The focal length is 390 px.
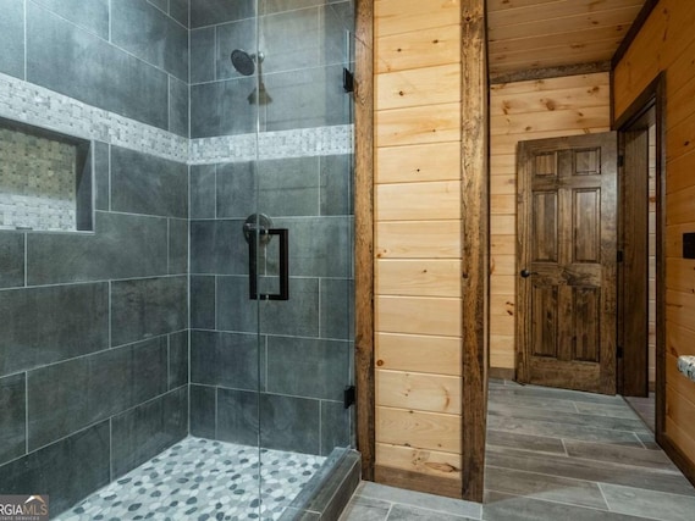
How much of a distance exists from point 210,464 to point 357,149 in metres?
1.72

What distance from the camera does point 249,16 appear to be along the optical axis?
2.06 metres

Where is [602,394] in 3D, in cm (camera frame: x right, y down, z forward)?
(194, 102, 291)

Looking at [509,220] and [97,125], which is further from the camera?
[509,220]

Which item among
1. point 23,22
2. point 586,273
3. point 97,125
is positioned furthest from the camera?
point 586,273

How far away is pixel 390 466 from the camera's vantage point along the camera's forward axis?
181cm

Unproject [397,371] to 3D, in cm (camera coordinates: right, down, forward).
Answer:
(23, 51, 180)

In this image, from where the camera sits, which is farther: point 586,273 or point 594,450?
point 586,273

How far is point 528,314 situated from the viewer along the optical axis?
10.5 ft

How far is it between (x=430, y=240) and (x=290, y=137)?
0.89 meters

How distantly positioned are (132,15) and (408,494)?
2587mm

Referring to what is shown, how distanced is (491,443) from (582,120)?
2.60 meters

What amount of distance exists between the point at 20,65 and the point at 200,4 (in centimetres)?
102

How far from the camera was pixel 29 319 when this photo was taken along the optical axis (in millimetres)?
1560

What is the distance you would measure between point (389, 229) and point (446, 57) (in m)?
0.79

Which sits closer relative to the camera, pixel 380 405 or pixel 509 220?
pixel 380 405

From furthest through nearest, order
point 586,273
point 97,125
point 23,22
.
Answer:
point 586,273 > point 97,125 > point 23,22

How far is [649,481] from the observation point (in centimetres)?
179

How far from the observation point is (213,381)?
222cm

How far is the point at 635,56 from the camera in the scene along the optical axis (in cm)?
257

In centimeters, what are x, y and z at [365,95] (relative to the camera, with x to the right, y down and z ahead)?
(9, -77, 183)

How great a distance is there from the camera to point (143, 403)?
2.03 meters

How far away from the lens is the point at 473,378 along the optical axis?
1.67m
